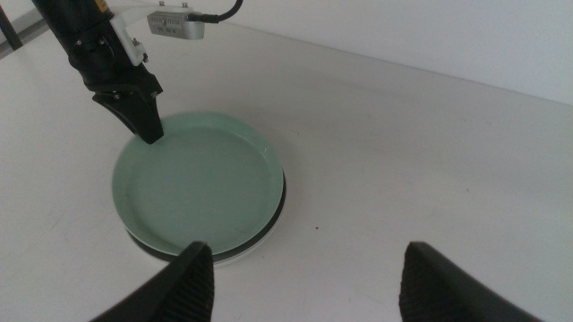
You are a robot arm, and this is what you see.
Euclidean distance, fingertips → the green dish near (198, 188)? Reply in plain English.

It's 38.4 cm.

